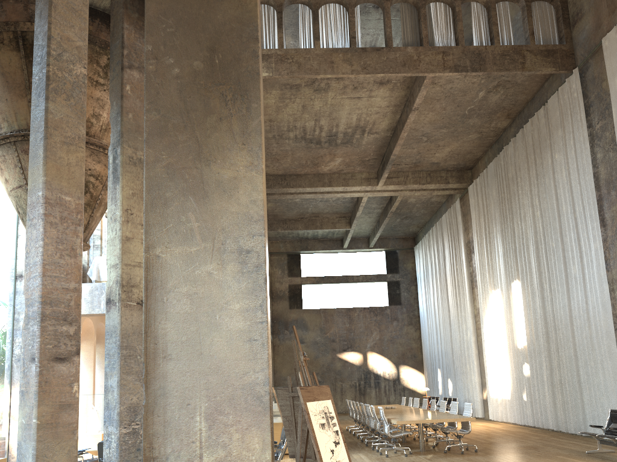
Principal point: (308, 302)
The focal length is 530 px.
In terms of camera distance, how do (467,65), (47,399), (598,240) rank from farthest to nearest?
(467,65), (598,240), (47,399)

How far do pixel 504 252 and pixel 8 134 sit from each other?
564 inches

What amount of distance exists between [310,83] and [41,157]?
1106 cm

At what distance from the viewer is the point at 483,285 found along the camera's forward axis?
18743 mm

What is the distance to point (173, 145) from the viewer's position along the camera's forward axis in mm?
4904

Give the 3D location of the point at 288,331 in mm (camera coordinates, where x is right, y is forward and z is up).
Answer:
(-1049, 28377, -1539)

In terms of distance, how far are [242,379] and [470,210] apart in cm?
1771

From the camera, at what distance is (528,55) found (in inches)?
504

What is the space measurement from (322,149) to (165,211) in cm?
1380

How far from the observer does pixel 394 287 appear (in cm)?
2896

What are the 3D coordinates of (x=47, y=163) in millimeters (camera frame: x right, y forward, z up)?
(-2000, 4054, 1067)

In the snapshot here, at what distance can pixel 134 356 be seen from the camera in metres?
5.78

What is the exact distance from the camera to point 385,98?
1479 centimetres

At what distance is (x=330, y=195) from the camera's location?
20.6m

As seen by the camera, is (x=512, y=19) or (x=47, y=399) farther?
(x=512, y=19)

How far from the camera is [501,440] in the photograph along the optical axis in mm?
13131

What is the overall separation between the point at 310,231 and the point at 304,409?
76.2 ft

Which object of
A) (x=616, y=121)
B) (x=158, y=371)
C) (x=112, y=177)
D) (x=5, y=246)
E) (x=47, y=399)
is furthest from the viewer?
(x=5, y=246)

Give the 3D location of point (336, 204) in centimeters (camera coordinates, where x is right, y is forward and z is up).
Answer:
(123, 2327, 433)

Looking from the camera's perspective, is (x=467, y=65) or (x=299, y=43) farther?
(x=299, y=43)

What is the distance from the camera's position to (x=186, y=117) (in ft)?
16.2

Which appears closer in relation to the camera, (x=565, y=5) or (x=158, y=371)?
(x=158, y=371)

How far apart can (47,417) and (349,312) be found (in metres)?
25.2
